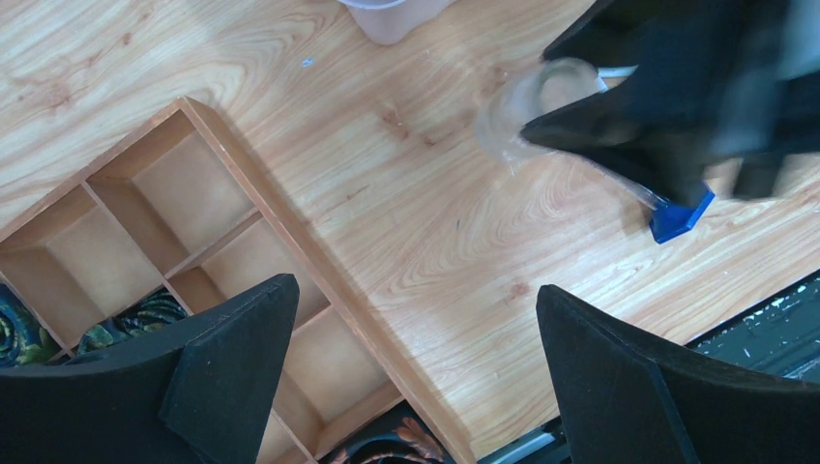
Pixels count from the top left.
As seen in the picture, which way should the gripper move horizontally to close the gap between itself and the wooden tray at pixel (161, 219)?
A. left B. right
A. left
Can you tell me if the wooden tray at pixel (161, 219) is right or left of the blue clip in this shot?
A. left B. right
A. left
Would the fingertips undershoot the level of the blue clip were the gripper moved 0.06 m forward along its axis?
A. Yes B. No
A. Yes
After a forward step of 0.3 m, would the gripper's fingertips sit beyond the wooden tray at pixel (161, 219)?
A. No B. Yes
B. Yes
